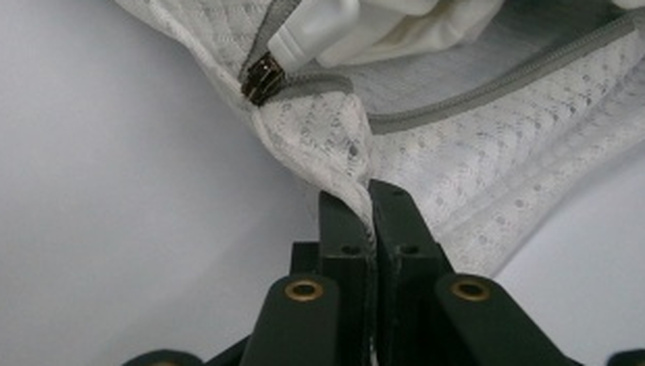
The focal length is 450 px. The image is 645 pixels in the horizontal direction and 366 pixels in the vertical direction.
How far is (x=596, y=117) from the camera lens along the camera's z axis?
6.56 inches

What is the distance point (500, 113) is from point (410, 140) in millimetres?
35

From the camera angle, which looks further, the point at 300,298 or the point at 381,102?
the point at 381,102

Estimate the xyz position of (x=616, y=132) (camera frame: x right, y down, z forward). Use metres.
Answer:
(0.102, -0.018, 0.159)

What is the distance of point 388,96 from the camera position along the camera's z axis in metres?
0.151

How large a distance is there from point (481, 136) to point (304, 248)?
7.7 cm

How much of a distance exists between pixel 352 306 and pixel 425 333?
13 millimetres

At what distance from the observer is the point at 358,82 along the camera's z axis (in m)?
0.153

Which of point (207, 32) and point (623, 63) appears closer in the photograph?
point (207, 32)

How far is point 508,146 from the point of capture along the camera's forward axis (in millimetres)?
140

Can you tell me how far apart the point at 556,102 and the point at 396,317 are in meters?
0.112

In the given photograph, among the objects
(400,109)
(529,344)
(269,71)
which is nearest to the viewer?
(529,344)

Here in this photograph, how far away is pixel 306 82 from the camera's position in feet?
0.389

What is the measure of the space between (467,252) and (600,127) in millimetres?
85

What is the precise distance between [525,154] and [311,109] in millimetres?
74

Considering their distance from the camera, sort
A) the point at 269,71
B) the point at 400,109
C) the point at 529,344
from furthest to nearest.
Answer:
the point at 400,109
the point at 269,71
the point at 529,344

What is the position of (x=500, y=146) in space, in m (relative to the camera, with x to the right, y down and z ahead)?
(0.054, -0.011, 0.139)

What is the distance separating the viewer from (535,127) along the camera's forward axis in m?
0.145

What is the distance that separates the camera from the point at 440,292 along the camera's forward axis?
6.9 cm

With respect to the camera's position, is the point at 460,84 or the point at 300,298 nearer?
the point at 300,298

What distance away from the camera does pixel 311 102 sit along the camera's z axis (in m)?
0.114

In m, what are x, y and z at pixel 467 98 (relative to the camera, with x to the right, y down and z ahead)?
(0.047, -0.027, 0.149)

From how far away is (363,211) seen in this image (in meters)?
0.091
